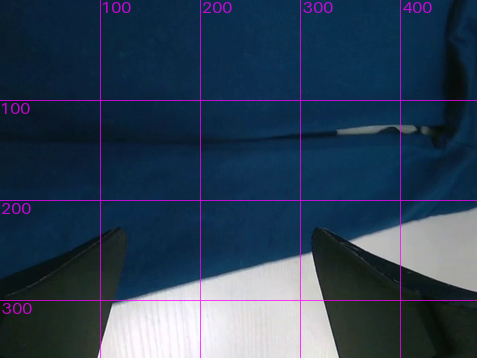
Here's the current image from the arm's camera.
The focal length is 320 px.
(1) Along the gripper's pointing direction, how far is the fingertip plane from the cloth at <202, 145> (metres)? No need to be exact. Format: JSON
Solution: {"result_m": 0.07}
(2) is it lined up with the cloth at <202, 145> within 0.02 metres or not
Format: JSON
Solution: {"result": true}
